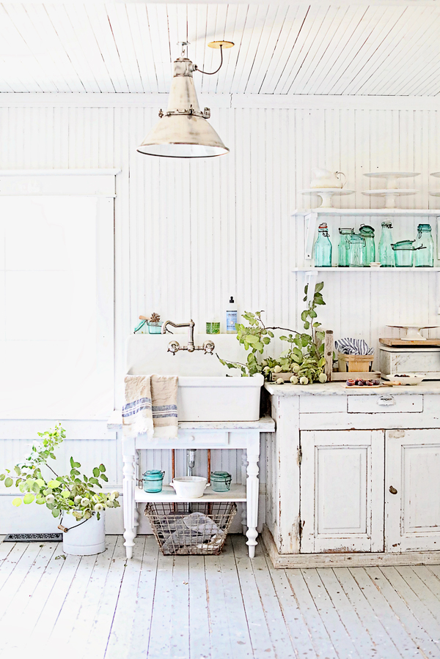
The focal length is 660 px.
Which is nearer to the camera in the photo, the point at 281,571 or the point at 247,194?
the point at 281,571

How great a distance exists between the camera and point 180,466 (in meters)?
3.99

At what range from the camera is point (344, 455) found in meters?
3.44

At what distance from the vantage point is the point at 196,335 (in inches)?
155

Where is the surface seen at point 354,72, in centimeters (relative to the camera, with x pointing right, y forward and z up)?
(72, 355, 138)

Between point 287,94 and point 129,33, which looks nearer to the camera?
point 129,33

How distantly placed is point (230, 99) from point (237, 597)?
108 inches

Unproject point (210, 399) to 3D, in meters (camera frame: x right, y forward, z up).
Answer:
(-0.05, 3.51, -0.37)

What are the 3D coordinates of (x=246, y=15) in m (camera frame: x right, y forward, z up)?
(0.11, 2.80, 1.34)

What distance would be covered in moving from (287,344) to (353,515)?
1.08 meters

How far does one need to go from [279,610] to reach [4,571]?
145cm

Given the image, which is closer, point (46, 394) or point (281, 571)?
point (281, 571)

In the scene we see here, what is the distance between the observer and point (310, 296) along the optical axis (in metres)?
3.99

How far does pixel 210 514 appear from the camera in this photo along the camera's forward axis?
3.88 m

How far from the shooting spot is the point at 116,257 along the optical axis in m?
3.97

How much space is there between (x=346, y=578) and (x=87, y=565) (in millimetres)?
1338

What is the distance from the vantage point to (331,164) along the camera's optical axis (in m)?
4.00

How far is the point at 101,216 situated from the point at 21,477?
1645 millimetres

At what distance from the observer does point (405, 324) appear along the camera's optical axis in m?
4.04

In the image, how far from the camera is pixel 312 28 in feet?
9.73

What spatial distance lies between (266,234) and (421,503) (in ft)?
5.77
